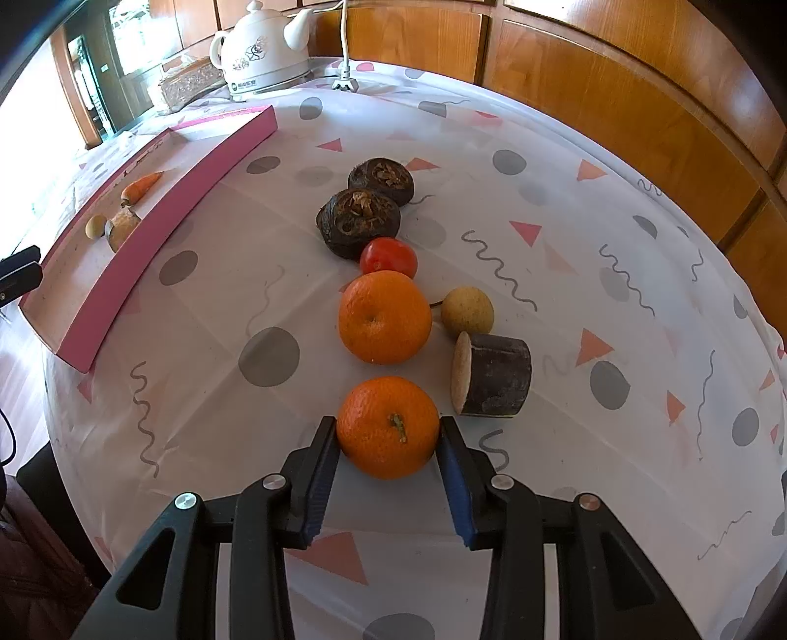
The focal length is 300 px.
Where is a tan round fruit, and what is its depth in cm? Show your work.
Location: (466, 309)
Opposite edges: (440, 314), (493, 307)
Apparent size = √((493 − 440)² + (314 − 307)²) = 53 px
Physical size ≈ 2.6 cm
Distance from the camera = focal length × physical size / apparent size = 300 × 2.6 / 53 = 14.7 cm
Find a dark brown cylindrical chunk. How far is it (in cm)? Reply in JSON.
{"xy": [490, 369], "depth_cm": 11.0}
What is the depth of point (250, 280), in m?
0.164
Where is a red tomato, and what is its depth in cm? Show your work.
Location: (383, 254)
Opposite edges: (361, 254), (416, 259)
Apparent size = √((416 − 361)² + (259 − 254)²) = 55 px
Physical size ≈ 2.8 cm
Distance from the camera = focal length × physical size / apparent size = 300 × 2.8 / 55 = 15.3 cm
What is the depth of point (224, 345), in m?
0.144
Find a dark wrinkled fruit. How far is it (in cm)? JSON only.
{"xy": [356, 216], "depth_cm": 15.9}
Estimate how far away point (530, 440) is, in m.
0.130
